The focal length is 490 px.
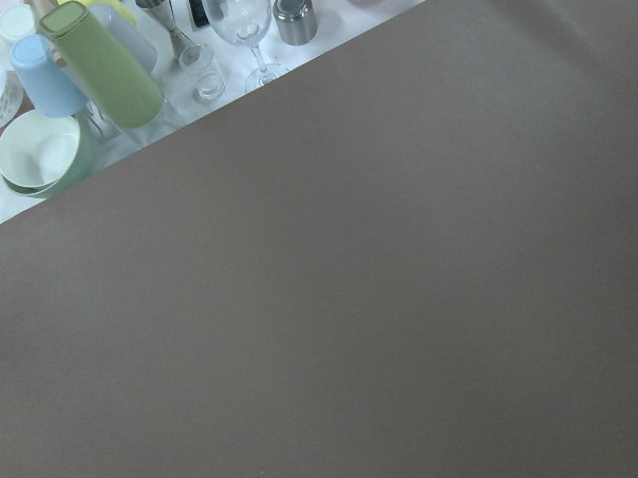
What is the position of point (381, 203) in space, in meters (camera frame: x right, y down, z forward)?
(0.064, -0.037, 0.504)

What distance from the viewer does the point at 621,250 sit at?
0.448 metres

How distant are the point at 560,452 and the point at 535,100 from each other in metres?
0.341

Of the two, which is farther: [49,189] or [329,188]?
[49,189]

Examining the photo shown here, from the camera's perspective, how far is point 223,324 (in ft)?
1.603

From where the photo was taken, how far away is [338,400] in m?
0.446

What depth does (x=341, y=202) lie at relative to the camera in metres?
0.512

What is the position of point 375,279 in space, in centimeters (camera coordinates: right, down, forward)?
(5.5, 3.9, 47.8)

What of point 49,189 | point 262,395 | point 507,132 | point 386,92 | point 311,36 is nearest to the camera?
point 262,395

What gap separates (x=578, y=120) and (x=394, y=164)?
0.190 metres

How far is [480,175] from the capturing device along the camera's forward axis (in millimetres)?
496

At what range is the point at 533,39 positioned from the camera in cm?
54.1

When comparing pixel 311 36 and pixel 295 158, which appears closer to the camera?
pixel 295 158

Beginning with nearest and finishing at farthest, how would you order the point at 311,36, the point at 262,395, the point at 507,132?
the point at 262,395 → the point at 507,132 → the point at 311,36

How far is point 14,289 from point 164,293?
0.589 ft

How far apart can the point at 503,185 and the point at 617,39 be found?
0.699 ft

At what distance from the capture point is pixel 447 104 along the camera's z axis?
530 mm

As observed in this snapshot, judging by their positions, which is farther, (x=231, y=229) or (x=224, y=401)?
(x=231, y=229)

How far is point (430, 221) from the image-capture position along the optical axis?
1.603 feet

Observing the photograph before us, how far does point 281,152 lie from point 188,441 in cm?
30.9

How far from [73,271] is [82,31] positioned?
0.252m

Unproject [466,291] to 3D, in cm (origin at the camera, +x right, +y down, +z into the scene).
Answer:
(13.8, 4.9, 45.9)

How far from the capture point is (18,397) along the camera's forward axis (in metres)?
0.498
